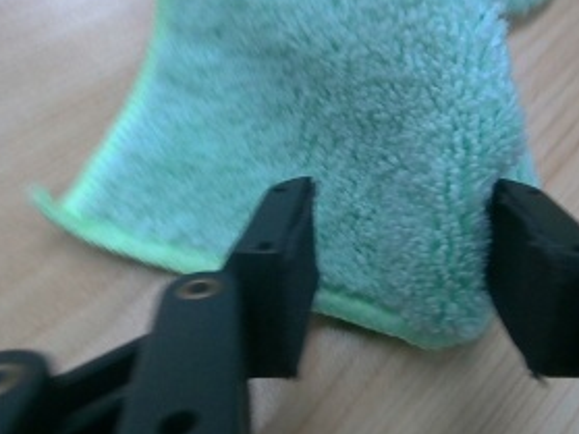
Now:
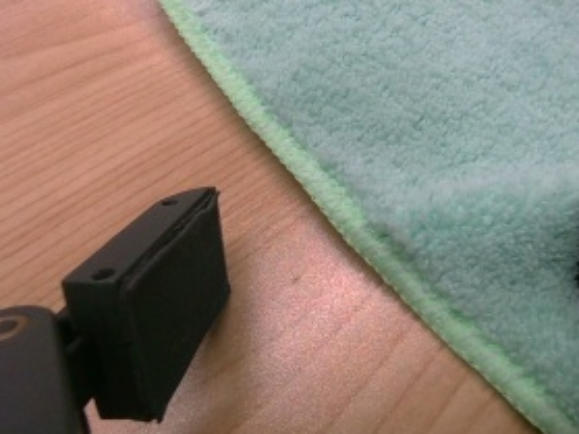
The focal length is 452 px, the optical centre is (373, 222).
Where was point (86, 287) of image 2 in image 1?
on the gripper
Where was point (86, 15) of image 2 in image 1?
out of view
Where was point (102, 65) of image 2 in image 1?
out of view
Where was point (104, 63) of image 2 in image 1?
out of view
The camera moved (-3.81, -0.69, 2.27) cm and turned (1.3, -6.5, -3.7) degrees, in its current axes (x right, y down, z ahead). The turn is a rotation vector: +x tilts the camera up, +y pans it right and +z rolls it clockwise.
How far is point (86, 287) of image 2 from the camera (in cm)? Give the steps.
In image 1: it moves with the camera, so can't triangulate
Estimated depth ≈ 5.8 cm
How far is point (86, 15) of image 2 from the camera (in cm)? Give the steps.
In image 1: out of view, so can't triangulate
Estimated depth ≈ 13.6 cm
